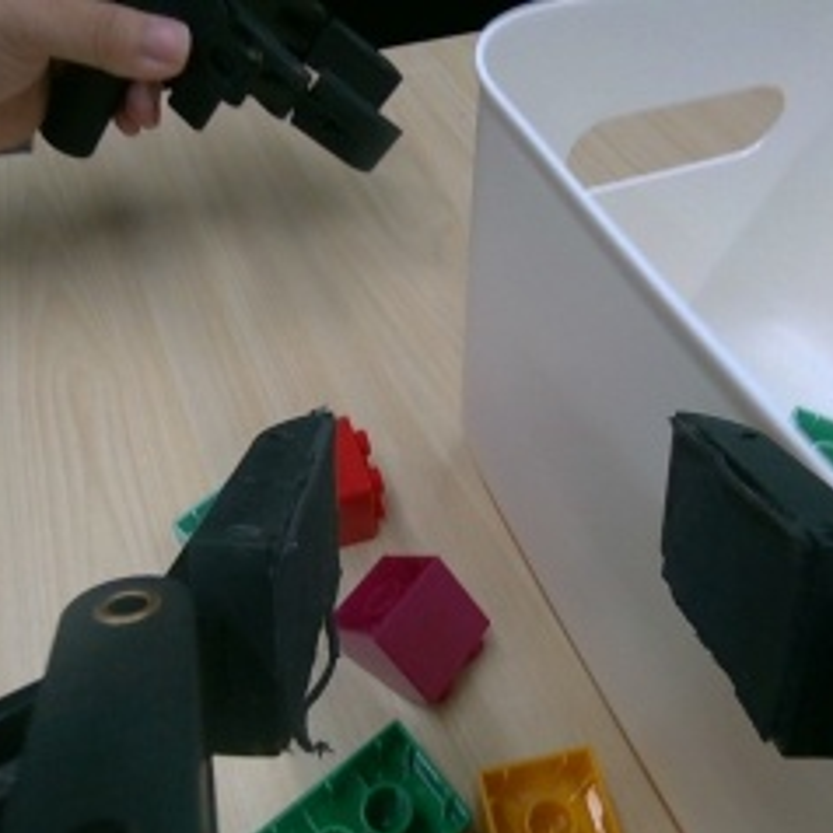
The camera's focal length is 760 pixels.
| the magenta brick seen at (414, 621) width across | 43 mm |
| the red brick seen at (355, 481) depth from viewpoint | 240 mm |
